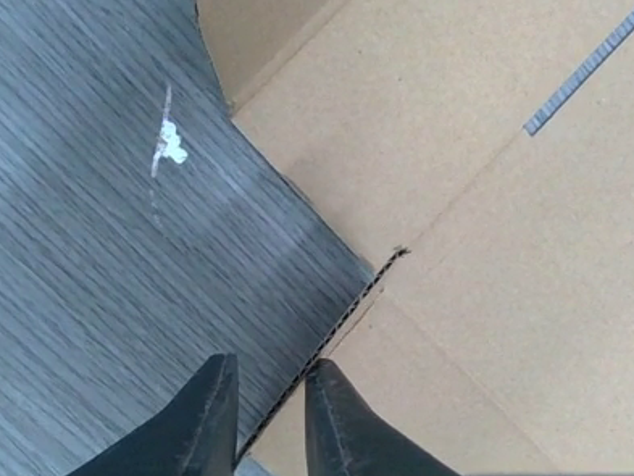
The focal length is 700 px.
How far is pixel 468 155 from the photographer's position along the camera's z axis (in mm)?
200

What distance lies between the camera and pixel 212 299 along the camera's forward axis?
18.6cm

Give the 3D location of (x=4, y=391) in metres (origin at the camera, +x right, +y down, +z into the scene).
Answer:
(-0.081, 0.040, 0.174)

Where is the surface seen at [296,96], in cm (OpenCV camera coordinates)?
(-0.6, -3.7, 18.7)

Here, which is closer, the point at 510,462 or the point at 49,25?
the point at 49,25

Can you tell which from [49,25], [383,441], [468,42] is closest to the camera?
[383,441]

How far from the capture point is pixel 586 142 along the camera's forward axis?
0.208 metres

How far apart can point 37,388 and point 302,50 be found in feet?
0.368

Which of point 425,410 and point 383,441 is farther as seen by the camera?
point 425,410

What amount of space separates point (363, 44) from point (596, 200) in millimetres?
83

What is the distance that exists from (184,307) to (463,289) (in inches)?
3.12

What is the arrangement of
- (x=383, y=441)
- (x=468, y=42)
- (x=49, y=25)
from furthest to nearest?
1. (x=468, y=42)
2. (x=49, y=25)
3. (x=383, y=441)

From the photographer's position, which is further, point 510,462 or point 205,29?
point 510,462

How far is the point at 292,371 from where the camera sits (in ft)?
0.630

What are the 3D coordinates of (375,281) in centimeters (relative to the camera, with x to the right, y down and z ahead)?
(1.6, 1.2, 19.6)

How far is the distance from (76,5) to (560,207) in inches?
5.63

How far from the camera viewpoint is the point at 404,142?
0.640 feet

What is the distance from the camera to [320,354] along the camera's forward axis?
0.629ft

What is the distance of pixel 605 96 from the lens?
0.683ft

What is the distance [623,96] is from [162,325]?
0.483 feet

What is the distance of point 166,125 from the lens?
7.10 inches

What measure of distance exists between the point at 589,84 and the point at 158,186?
0.126m

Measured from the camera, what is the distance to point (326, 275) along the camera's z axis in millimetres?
193
